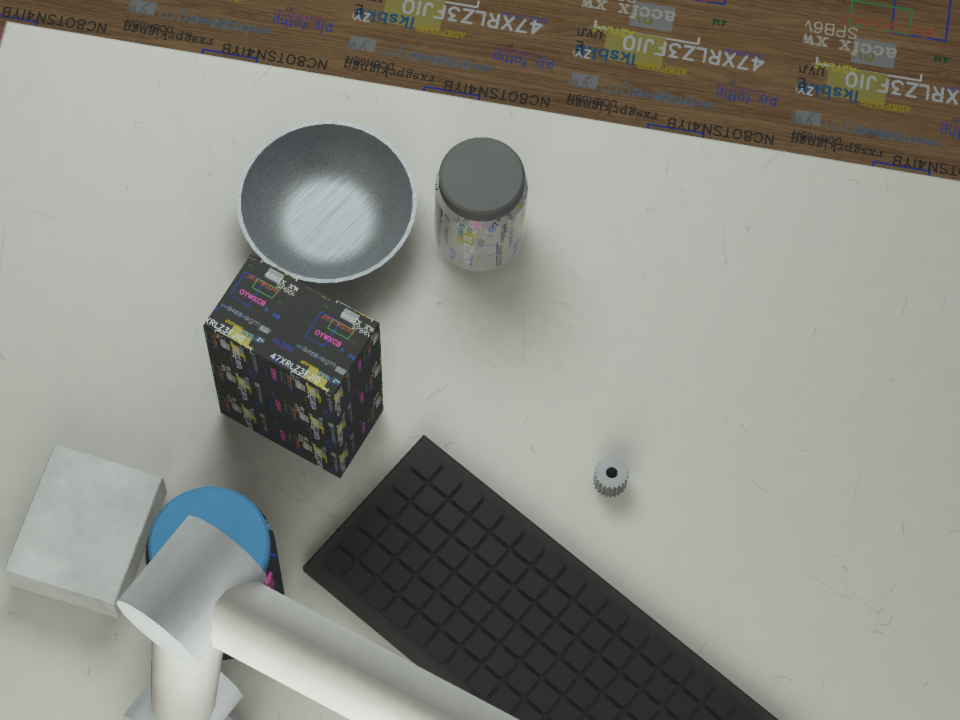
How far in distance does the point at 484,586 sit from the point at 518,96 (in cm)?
98.3

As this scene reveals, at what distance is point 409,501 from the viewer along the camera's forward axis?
1827 mm

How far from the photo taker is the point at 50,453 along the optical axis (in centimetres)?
185.0

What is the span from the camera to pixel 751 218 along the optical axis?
76.03 inches

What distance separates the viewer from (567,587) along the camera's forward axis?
5.913ft

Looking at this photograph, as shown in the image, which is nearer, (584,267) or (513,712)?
(513,712)

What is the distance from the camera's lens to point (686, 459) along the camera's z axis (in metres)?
1.858

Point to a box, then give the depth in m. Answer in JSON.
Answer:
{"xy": [85, 530], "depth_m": 1.794}

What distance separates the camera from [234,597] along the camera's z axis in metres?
1.297

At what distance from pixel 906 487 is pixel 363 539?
0.391 meters

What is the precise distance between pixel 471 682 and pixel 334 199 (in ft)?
1.267

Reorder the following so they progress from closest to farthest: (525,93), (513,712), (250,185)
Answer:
1. (513,712)
2. (250,185)
3. (525,93)

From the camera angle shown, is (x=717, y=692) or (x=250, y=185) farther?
(x=250, y=185)

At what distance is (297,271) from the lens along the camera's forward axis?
6.192 feet

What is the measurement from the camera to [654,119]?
2.677 metres

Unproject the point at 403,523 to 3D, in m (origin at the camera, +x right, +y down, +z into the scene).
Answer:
(-0.054, 0.115, 1.818)

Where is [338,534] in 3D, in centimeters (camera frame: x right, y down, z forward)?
(-9.9, 12.2, 181.7)

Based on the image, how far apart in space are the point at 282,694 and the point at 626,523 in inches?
10.68
